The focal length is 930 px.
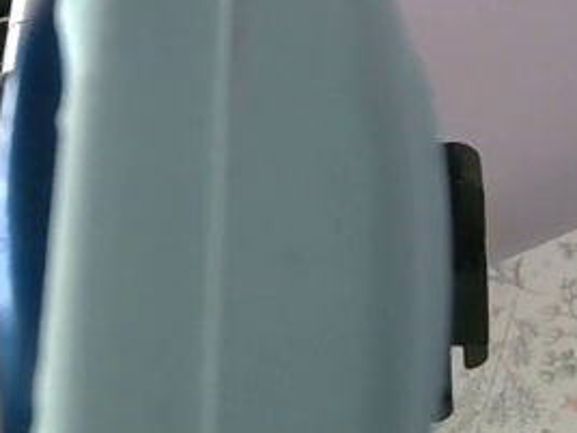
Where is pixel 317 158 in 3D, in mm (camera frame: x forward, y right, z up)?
(58, 2, 4)

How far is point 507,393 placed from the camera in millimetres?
657

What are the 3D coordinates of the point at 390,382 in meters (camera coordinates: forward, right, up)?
(0.058, 0.006, -0.010)

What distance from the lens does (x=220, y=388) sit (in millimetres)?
53

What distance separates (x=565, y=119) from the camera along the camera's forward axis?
0.765 meters

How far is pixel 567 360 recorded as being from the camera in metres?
0.654

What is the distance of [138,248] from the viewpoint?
0.053m

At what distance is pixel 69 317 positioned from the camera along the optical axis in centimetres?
5.3

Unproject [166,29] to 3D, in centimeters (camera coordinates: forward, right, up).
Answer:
(5.6, -0.8, 1.2)

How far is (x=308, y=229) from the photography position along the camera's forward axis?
0.186 feet

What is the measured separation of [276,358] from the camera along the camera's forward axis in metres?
0.055

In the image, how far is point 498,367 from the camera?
680mm
